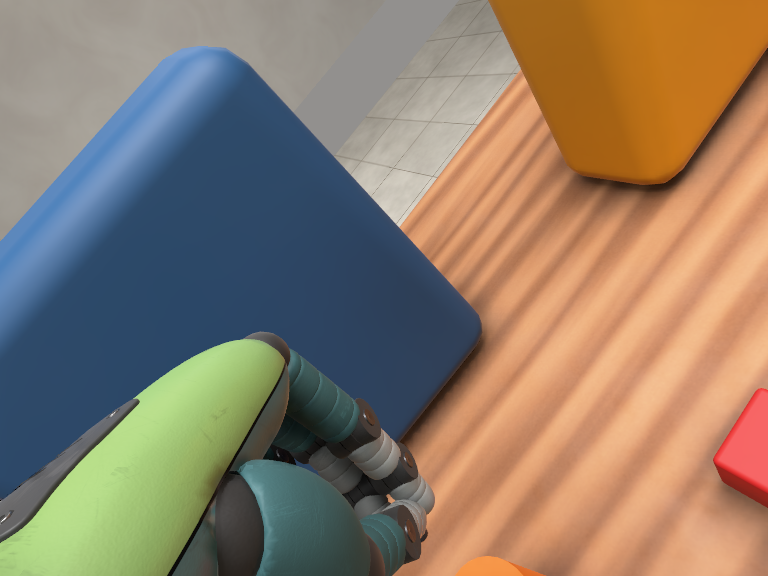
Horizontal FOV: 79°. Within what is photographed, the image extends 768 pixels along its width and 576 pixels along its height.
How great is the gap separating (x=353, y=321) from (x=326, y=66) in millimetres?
3915

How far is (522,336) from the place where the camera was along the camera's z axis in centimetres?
48.5

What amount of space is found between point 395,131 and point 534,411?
239.6cm

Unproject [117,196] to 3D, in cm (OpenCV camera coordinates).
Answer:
(-15.4, -5.3, 27.0)

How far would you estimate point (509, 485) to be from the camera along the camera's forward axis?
1.353 ft

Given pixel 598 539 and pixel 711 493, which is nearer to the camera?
pixel 711 493

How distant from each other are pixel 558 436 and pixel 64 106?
359.3 cm

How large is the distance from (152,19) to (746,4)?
356.8cm

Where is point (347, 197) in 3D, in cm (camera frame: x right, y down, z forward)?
(-2.7, -6.7, 34.8)

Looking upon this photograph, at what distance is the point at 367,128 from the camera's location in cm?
284.3

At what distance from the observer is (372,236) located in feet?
1.22

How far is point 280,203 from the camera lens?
0.32 meters

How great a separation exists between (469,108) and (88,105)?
2462 mm

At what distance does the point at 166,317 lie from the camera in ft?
1.01

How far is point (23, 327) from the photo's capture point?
0.881 feet

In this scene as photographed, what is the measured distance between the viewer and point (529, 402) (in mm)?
442

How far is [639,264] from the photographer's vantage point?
17.77 inches

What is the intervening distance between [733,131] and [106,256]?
56.4 centimetres

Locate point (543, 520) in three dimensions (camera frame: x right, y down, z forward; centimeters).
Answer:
(13.0, 18.9, 38.2)

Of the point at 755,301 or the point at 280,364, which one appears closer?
the point at 280,364

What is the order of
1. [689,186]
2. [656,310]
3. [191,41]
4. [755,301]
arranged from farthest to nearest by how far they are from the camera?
[191,41] > [689,186] > [656,310] > [755,301]

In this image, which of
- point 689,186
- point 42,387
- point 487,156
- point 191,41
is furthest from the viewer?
point 191,41

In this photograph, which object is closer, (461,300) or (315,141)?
(315,141)
